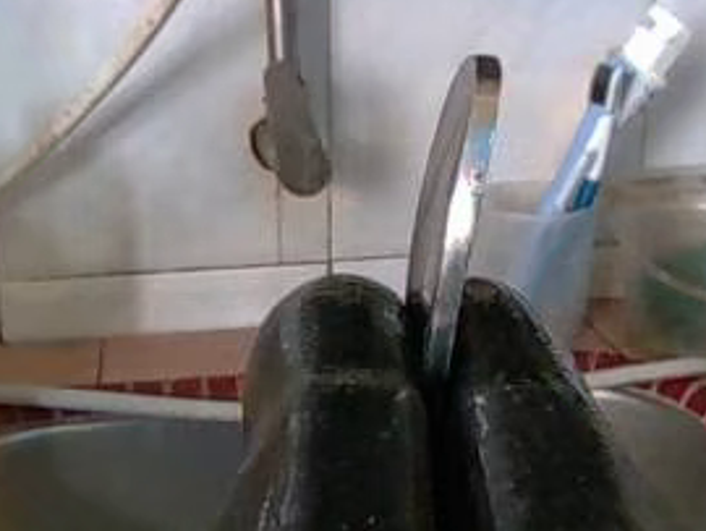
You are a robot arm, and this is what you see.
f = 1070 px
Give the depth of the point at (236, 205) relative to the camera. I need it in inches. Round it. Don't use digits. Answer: Twenty-three inches
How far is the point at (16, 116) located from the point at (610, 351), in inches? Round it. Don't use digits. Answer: Thirteen inches
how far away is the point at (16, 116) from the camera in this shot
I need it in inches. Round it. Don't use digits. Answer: Twenty-two inches
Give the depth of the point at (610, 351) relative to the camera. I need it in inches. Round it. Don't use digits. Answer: Twenty-two inches
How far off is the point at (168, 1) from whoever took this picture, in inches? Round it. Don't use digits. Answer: Nineteen inches
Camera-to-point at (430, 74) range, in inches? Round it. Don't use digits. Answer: Twenty-three inches
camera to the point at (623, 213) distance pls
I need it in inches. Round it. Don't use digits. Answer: Twenty-two inches
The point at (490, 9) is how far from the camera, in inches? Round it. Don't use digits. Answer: Twenty-three inches
